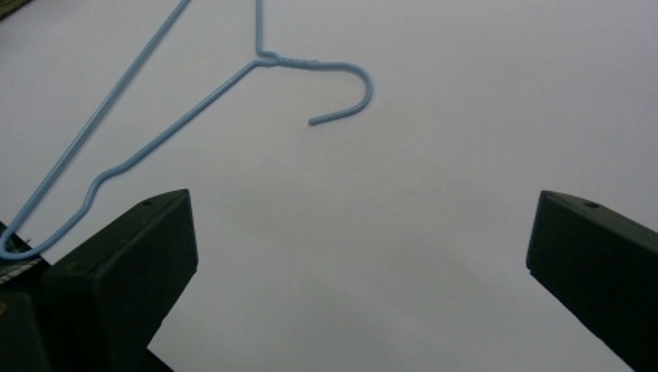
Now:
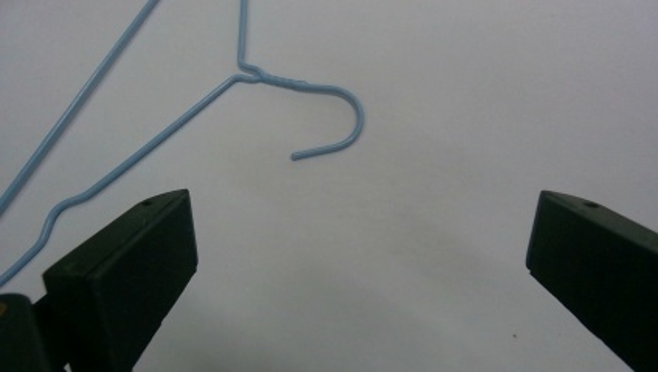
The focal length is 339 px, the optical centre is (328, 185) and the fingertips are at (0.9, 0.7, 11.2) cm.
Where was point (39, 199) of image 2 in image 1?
[83, 171]
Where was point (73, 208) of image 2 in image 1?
[113, 178]
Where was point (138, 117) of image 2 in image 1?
[169, 101]
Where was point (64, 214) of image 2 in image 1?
[105, 183]
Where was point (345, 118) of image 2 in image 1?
[355, 88]
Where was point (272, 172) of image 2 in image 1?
[291, 137]
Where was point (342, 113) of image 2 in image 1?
[352, 85]
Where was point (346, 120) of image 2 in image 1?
[356, 89]
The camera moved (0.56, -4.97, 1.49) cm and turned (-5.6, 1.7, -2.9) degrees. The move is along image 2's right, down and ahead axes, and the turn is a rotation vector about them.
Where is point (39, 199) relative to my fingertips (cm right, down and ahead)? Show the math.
Match in image 1: (83, 171)
Lens distortion: small
Without the rotation = (83, 171) rotated by (5.6, -1.7, 2.9) degrees = (66, 124)
Shift in y = 124 - 199 = -75 px
Pixels from centre = 124 - 185 = -61 px
Depth = (focal length * move down - pixels from centre * move ahead) / shift = (339 * (-4.97) - (-61) * 1.49) / (-75) = (-1684.83 - (-90.89)) / (-75) = -1593.94 / (-75) = 21.3 cm
Right of the camera ≈ -18.4 cm
Down from the camera ≈ 0.9 cm
From the fingertips = (right, down, depth) - fingertips = (-18.4, 0.9, 21.3) - (0.9, 0.7, 11.2) = (-19.3, 0.2, 10.1) cm
If I closed now, would that point be between the fingertips? no
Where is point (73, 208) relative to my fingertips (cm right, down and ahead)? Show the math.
Match in image 1: (113, 178)
Lens distortion: small
Without the rotation = (113, 178) rotated by (5.6, -1.7, 2.9) degrees = (98, 133)
Shift in y = 133 - 208 = -75 px
Pixels from centre = 133 - 185 = -52 px
Depth = (focal length * move down - pixels from centre * move ahead) / shift = (339 * (-4.97) - (-52) * 1.49) / (-75) = (-1684.83 - (-77.48)) / (-75) = -1607.35 / (-75) = 21.4 cm
Right of the camera ≈ -16.3 cm
Down from the camera ≈ 1.5 cm
From the fingertips = (right, down, depth) - fingertips = (-16.3, 1.5, 21.4) - (0.9, 0.7, 11.2) = (-17.2, 0.8, 10.2) cm
If I closed now, would that point be between the fingertips? no
